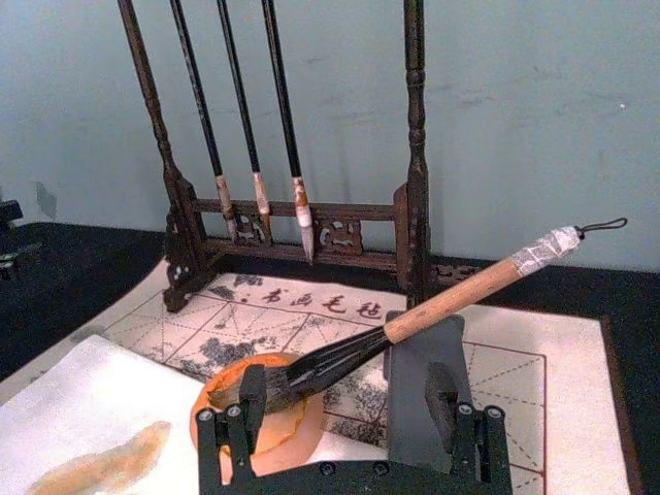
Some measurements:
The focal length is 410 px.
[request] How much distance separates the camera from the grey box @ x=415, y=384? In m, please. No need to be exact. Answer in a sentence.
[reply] In this image, the depth of the grey box @ x=415, y=384 is roughly 0.22 metres.
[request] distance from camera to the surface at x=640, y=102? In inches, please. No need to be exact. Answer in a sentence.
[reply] The depth of the surface at x=640, y=102 is 13 inches.
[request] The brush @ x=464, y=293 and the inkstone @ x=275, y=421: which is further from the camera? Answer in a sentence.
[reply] Comparing the brush @ x=464, y=293 with the inkstone @ x=275, y=421, the object at greater depth is the inkstone.
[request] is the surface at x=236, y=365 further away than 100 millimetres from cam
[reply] yes
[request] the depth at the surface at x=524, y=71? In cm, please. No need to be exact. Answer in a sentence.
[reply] The z-distance from the camera to the surface at x=524, y=71 is 36 centimetres.
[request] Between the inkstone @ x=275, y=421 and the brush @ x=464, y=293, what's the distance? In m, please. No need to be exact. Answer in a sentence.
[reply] distance from the inkstone @ x=275, y=421 to the brush @ x=464, y=293 is roughly 0.15 metres
